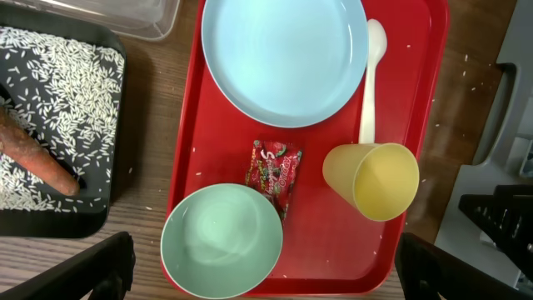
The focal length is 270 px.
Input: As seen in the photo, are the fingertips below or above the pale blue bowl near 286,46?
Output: below
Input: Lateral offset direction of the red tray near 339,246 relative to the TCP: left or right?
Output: right
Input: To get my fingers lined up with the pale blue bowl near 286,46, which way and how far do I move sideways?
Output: 2.1 cm to the right
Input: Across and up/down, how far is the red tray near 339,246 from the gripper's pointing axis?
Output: 9.6 cm to the right; 19.7 cm down
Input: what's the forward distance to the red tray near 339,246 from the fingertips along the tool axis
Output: about 19.3 cm
